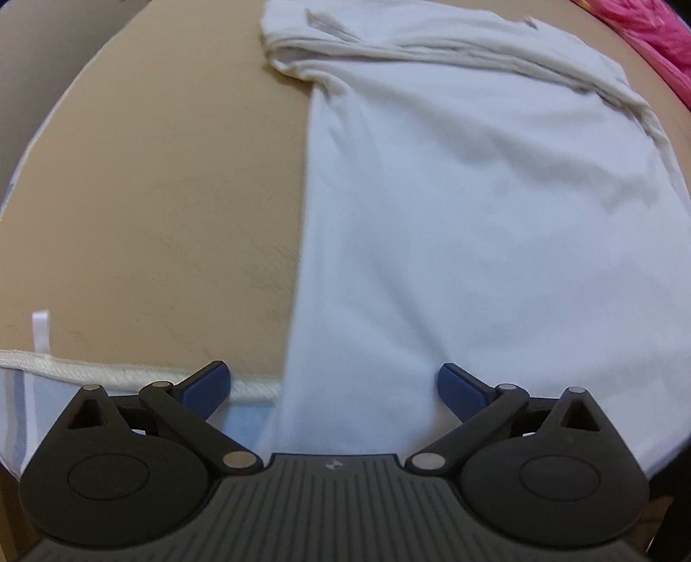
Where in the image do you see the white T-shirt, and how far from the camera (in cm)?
x=475, y=215, 20.8 cm

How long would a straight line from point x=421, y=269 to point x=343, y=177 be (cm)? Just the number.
8.6

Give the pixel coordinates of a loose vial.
no loose vial visible

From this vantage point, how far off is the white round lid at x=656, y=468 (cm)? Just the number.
white round lid not visible

